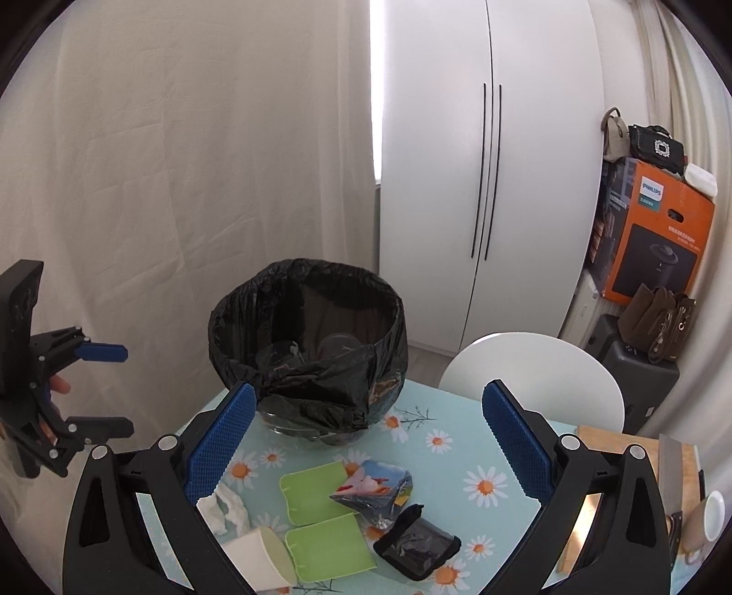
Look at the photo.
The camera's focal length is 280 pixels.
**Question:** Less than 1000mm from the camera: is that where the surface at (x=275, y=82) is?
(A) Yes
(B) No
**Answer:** A

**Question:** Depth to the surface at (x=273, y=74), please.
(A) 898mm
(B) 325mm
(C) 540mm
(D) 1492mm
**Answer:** C

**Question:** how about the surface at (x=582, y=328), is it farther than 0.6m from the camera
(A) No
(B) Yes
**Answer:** B

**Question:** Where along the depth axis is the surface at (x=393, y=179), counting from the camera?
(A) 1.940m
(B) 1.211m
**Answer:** B

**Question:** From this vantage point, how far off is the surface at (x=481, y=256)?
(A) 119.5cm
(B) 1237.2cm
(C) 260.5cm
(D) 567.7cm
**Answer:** A

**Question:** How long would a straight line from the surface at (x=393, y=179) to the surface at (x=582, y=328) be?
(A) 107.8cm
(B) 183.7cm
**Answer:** A

